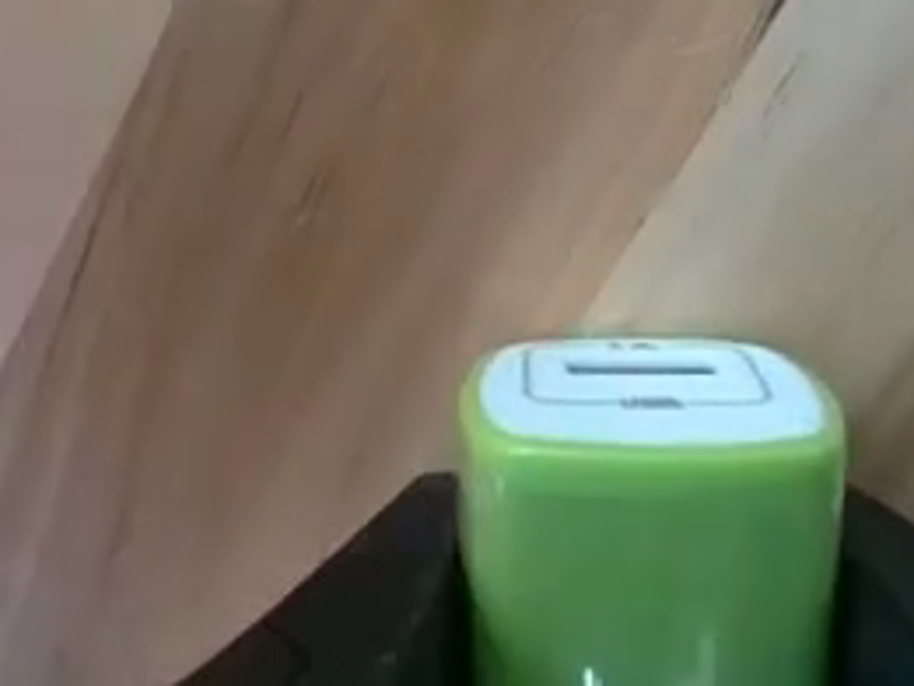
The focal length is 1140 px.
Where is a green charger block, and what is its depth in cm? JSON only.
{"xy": [653, 603], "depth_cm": 8.2}
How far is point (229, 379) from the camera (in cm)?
9.7
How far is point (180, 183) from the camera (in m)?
0.091
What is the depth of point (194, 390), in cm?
9.7
